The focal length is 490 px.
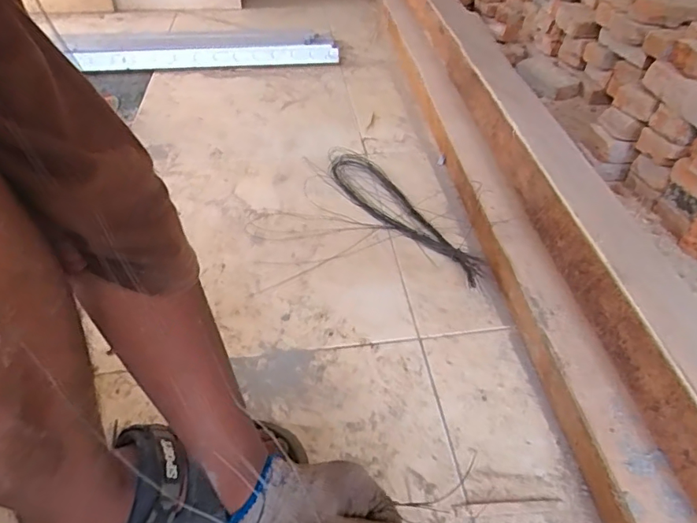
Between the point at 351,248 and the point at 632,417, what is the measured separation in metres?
0.468

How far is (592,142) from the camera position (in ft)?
3.089

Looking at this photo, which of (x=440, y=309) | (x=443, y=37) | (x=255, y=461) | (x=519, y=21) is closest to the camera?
(x=255, y=461)

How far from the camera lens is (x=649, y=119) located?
0.832m

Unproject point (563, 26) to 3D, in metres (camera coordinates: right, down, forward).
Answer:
(0.551, -0.601, 1.223)

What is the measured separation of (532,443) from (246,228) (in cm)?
54.7

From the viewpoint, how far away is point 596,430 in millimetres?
504

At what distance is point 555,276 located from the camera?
636 mm

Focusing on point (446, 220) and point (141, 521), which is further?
point (446, 220)

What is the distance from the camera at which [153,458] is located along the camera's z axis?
467 mm

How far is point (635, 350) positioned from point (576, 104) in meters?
0.912

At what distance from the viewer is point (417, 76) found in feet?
4.045

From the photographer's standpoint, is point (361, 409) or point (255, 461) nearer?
point (255, 461)

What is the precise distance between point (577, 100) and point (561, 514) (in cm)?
105.7

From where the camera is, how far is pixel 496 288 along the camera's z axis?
734 mm

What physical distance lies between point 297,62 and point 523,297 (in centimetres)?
100.1

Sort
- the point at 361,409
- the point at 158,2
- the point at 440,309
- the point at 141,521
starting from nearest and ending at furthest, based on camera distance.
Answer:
the point at 141,521 → the point at 361,409 → the point at 440,309 → the point at 158,2

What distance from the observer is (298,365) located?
2.113 feet

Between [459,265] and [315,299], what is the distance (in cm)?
23.4

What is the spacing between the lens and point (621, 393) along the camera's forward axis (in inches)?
20.51

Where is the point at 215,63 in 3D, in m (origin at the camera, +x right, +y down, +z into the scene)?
(-0.358, -0.537, 1.360)

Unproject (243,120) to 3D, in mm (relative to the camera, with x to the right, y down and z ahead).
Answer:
(-243, -330, 1168)
